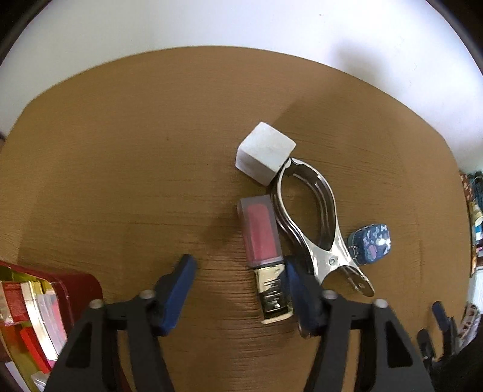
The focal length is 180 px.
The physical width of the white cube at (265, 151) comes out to 3.2 cm.
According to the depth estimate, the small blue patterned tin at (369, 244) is 12.1 cm from the camera.
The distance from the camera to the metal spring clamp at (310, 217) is 13.9 cm.
